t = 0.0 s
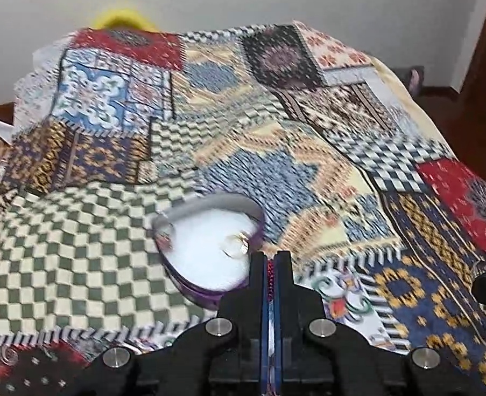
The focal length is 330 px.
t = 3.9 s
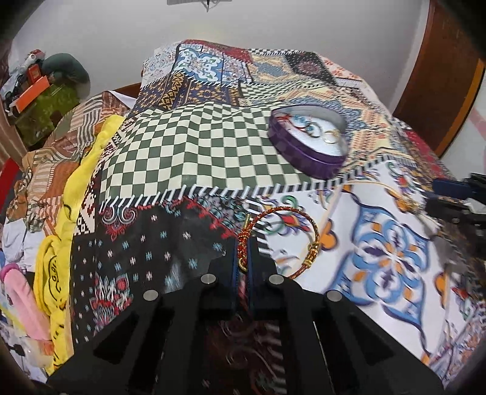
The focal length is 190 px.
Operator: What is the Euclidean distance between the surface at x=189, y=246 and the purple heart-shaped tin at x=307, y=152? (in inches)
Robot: 5.4 in
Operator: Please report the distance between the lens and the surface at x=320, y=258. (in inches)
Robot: 5.2 in
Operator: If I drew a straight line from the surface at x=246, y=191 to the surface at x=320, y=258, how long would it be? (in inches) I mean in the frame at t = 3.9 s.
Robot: 3.6 in
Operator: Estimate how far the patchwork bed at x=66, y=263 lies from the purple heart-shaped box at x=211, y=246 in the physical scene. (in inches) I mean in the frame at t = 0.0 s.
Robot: 5.6 in
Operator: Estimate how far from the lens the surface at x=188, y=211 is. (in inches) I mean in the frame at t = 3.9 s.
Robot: 6.2 in
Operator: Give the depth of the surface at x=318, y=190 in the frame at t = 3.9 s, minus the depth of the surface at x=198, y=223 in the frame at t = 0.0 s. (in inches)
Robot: -4.5 in
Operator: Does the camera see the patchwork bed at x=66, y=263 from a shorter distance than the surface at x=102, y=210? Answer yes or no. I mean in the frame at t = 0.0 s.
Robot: yes
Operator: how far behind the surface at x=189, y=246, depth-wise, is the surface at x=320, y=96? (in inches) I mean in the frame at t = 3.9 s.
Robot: 6.7 in
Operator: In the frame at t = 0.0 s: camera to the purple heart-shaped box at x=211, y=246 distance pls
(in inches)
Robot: 11.2 in
